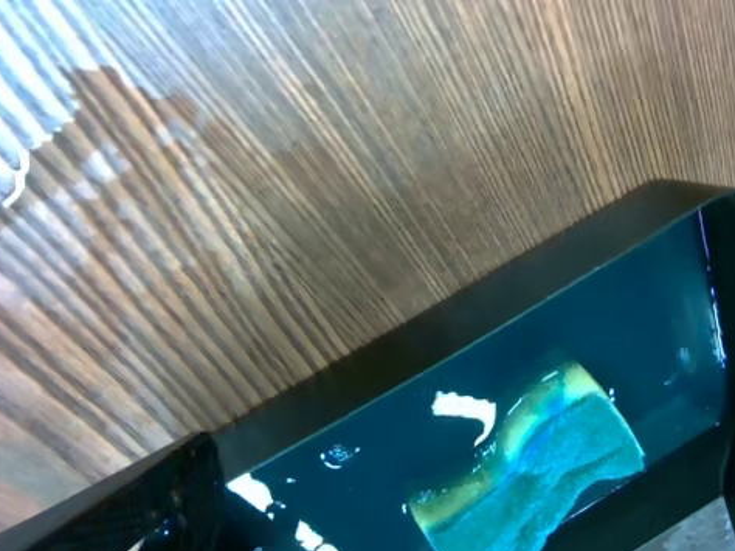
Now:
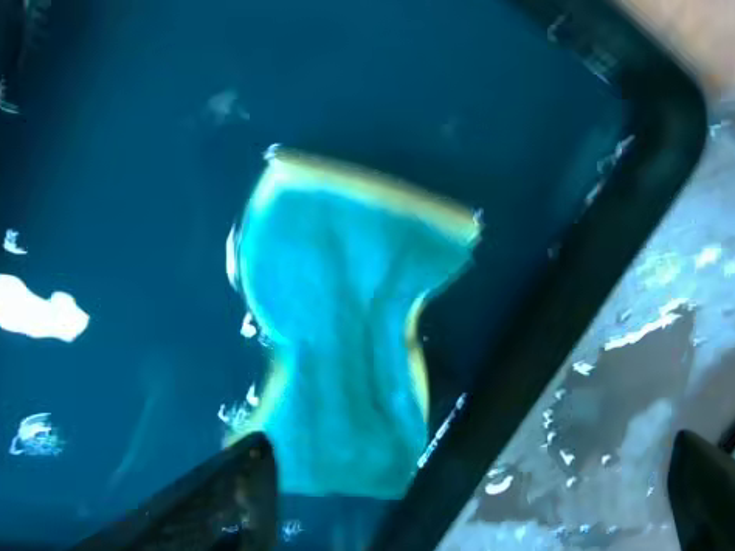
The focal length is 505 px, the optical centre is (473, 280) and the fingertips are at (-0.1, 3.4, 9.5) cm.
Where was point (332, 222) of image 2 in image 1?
[600, 425]
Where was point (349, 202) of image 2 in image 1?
[615, 419]
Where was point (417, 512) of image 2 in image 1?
out of view
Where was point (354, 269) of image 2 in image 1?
[588, 452]
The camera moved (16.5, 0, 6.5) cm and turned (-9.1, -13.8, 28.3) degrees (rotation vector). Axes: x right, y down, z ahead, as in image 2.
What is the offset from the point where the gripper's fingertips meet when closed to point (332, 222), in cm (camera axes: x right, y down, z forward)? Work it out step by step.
Match in image 1: (600, 425)
Lens distortion: small
With the camera's turn undone = (600, 425) rotated by (9.1, 13.8, -28.3) degrees = (772, 241)
Parallax in x = 772 − 332 = 440 px
Pixels from centre = 772 − 473 = 299 px
Depth = (focal length × move right − pixels from centre × move ahead) ÷ parallax = (505 × 16.5 − 299 × 6.5) ÷ 440 = (8332.5 − 1943.5) ÷ 440 = 6389 ÷ 440 = 14.5 cm
Right of the camera = (x − centre x) × depth ÷ focal length = (332 − 473) × 14.5 ÷ 505 = -4.0 cm
Down from the camera = (y − centre y) × depth ÷ focal length = (222 − 280) × 14.5 ÷ 505 = -1.7 cm
Offset = (right, down, depth) − fingertips = (-4.0, -1.7, 14.5) − (-0.1, 3.4, 9.5) = (-3.9, -5.1, 5.0) cm
Between the fingers? no
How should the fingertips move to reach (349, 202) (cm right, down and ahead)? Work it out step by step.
Match in image 1: (615, 419)
Lens distortion: small
With the camera's turn undone = (615, 419) rotated by (9.1, 13.8, -28.3) degrees = (786, 227)
Parallax in x = 786 − 349 = 437 px
Pixels from centre = 786 − 473 = 313 px
Depth = (focal length × move right − pixels from centre × move ahead) ÷ parallax = (505 × 16.5 − 313 × 6.5) ÷ 437 = (8332.5 − 2034.5) ÷ 437 = 6298 ÷ 437 = 14.4 cm
Right of the camera = (x − centre x) × depth ÷ focal length = (349 − 473) × 14.4 ÷ 505 = -3.5 cm
Down from the camera = (y − centre y) × depth ÷ focal length = (202 − 280) × 14.4 ÷ 505 = -2.2 cm
Offset = (right, down, depth) − fingertips = (-3.5, -2.2, 14.4) − (-0.1, 3.4, 9.5) = (-3.4, -5.6, 4.9) cm
Between the fingers? no
